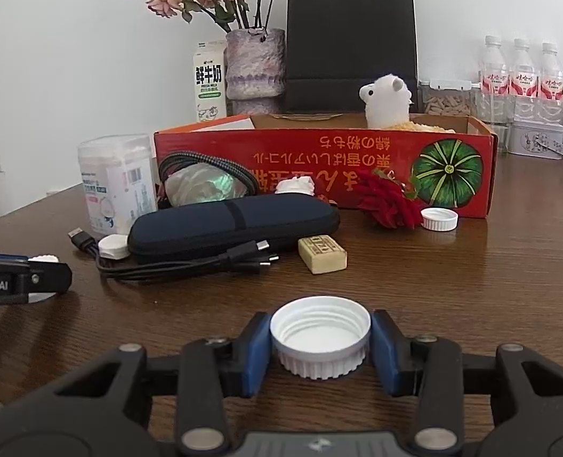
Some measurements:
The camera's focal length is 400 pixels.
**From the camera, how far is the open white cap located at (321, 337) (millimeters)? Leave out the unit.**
139

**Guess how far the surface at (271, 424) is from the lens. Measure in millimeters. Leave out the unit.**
129

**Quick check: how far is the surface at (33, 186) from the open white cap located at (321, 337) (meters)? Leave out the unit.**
1.546

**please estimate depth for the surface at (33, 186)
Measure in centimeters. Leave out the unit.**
131.7

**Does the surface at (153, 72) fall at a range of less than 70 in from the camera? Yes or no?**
Yes.

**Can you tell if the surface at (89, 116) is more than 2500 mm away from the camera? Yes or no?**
No.

